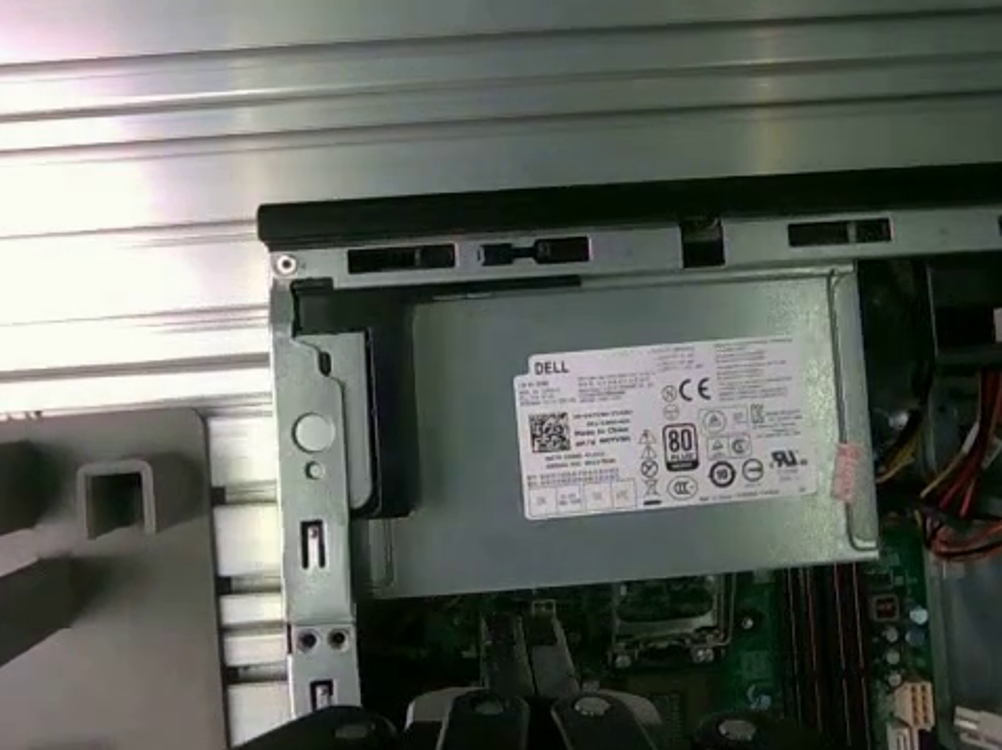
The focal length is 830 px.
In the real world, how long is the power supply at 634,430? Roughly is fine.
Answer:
It's 12 cm long.
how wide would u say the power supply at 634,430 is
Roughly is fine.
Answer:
About 8 cm.
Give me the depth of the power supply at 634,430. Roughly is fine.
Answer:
Approximately 22 cm.
